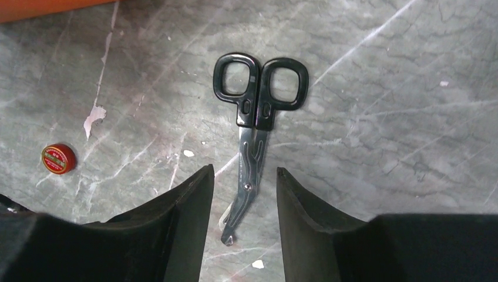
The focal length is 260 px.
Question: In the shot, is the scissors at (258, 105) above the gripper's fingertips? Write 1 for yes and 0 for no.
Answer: 1

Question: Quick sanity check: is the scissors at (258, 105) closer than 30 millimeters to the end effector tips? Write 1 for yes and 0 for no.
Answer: 0

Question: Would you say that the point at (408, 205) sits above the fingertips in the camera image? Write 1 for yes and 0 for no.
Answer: 0

